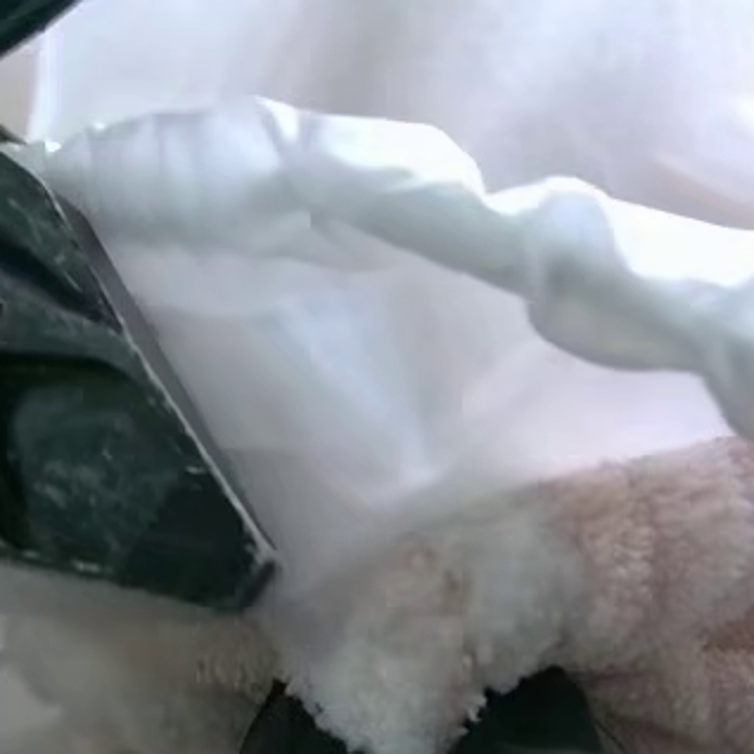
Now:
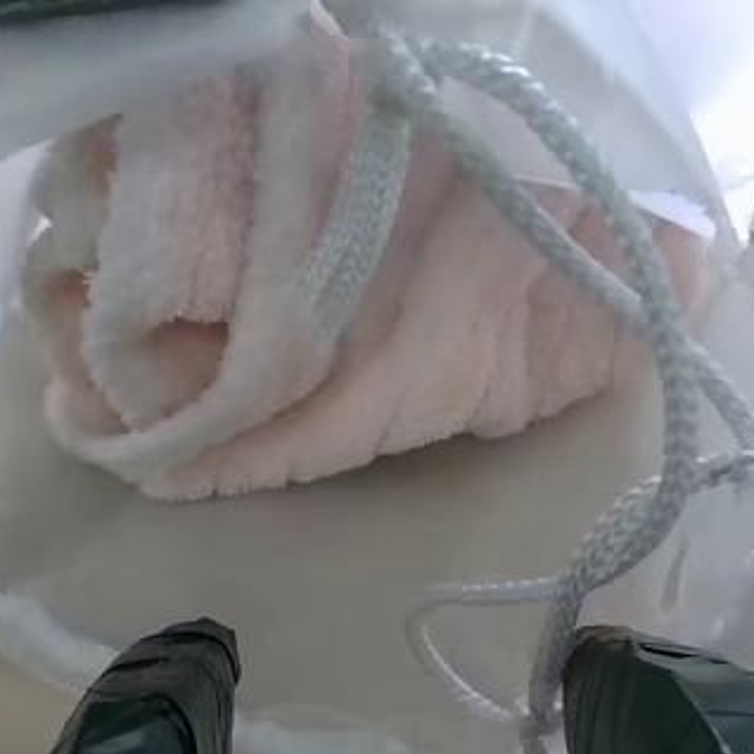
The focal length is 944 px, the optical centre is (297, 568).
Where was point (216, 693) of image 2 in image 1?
on the gripper
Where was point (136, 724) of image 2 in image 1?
on the gripper
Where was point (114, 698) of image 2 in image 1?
on the gripper
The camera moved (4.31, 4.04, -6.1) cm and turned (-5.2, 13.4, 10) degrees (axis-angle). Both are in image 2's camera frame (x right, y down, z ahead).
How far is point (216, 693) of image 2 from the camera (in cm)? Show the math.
Match in image 1: it moves with the camera, so can't triangulate
Estimated depth ~ 8.4 cm
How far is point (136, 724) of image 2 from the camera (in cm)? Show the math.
Match in image 1: it moves with the camera, so can't triangulate
Estimated depth ~ 7.1 cm
